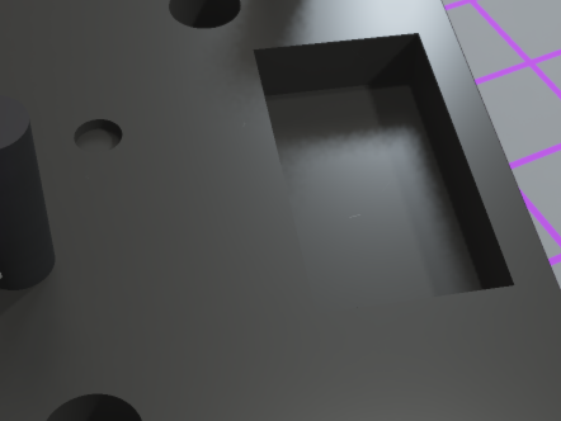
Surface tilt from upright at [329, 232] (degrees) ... 90
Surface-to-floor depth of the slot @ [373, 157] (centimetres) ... 1.8
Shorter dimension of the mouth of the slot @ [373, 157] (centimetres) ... 4.8
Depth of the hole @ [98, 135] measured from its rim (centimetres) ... 0.3
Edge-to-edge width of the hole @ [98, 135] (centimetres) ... 1.2
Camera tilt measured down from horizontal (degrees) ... 49
